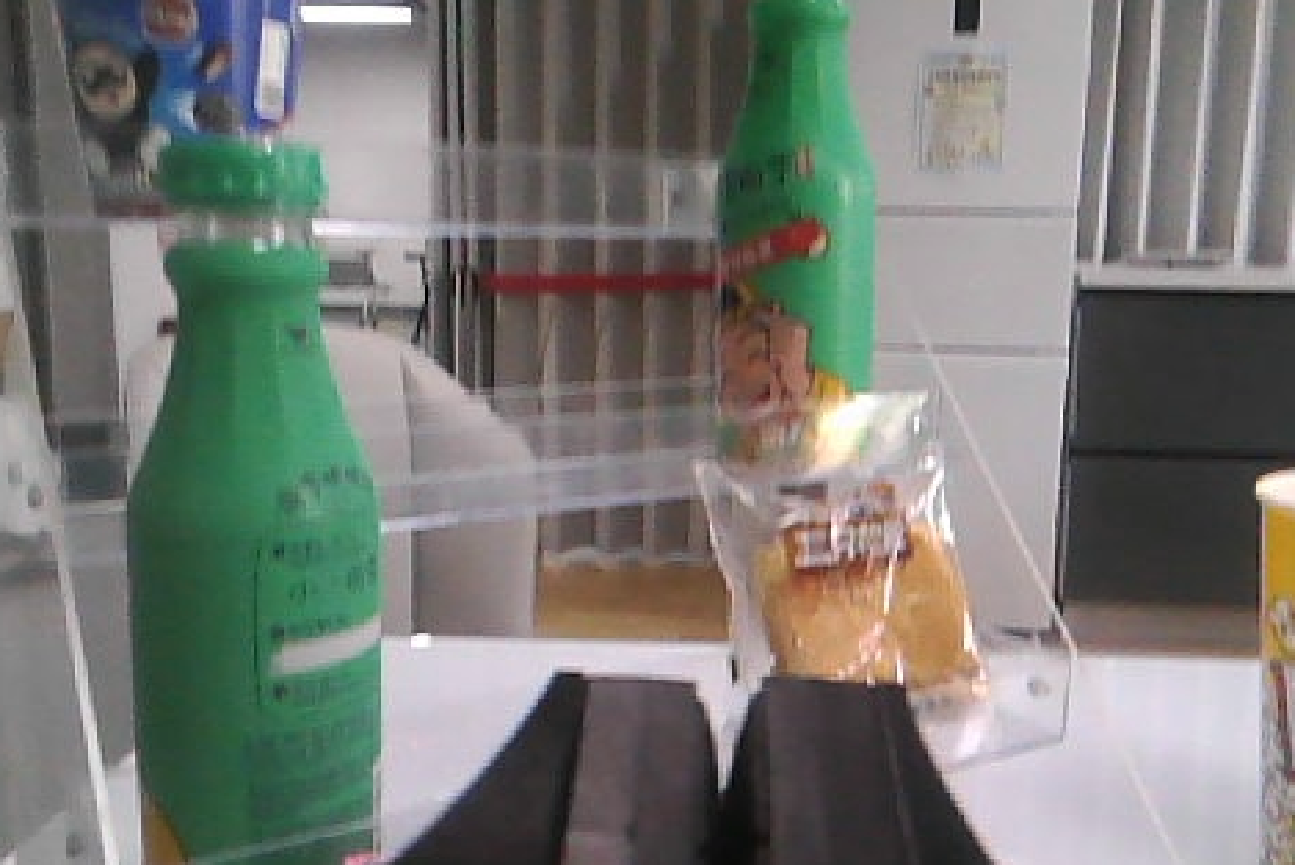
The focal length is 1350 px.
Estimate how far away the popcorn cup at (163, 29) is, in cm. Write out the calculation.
Real span ≈ 7.7 cm
Opposite edges: (65, 48), (298, 3)
Span in pixels = √((298 − 65)² + (48 − 3)²) = 237 px
Depth = focal length × real span / span in pixels = 1350 × 7.7 / 237 = 43.9 cm
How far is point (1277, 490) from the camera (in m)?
0.607
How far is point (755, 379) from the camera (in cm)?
53.4
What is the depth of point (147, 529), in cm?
35.3
